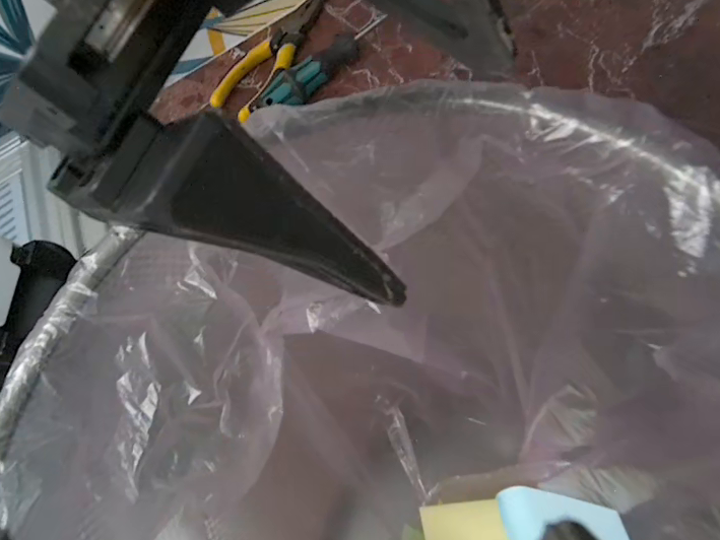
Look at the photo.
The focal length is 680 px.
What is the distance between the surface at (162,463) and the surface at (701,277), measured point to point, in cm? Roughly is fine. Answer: 17 cm.
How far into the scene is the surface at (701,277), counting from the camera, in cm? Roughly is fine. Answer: 18 cm.
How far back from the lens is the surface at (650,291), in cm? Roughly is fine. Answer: 19 cm.
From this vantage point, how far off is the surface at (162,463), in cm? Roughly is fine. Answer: 24 cm.
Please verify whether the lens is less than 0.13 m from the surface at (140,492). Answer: Nope.
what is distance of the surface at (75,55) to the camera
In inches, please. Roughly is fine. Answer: 4 in.
